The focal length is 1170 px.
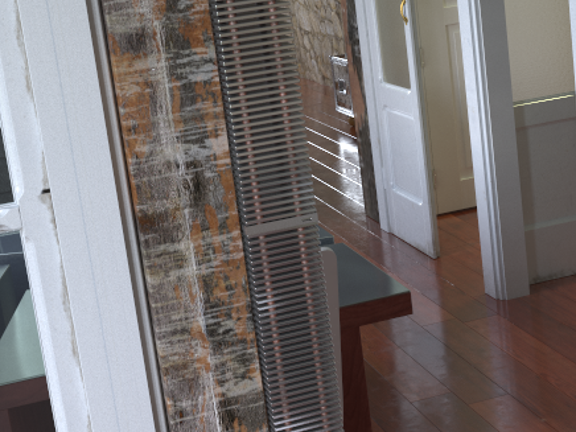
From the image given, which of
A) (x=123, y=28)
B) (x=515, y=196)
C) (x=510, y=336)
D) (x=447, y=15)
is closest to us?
(x=123, y=28)

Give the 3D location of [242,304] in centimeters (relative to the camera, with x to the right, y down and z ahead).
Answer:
(-7, 14, 182)

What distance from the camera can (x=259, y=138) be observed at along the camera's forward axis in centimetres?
174

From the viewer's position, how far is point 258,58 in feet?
5.64

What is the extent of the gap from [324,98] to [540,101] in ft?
17.0

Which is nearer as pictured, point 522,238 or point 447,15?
point 522,238

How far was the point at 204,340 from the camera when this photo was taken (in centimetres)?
181

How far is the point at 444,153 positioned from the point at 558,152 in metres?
1.16

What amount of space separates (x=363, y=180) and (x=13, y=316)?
4157mm

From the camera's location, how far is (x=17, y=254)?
1.74 meters

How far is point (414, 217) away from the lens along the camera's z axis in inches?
205

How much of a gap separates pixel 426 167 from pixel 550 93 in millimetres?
708

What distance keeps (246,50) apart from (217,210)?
0.81 ft

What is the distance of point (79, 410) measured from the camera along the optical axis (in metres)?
1.81

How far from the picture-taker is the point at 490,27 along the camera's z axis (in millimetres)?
4213

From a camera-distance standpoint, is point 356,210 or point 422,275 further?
point 356,210

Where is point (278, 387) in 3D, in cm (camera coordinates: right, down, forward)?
(-2, 27, 185)

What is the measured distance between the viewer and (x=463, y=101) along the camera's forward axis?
221 inches

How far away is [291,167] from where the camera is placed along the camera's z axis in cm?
177

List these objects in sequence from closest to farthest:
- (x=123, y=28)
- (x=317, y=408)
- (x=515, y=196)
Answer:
(x=123, y=28) → (x=317, y=408) → (x=515, y=196)

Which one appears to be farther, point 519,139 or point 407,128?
point 407,128

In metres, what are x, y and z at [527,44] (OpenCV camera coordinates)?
(0.91, -0.65, 4.39)

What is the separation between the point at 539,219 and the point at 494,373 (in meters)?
0.94
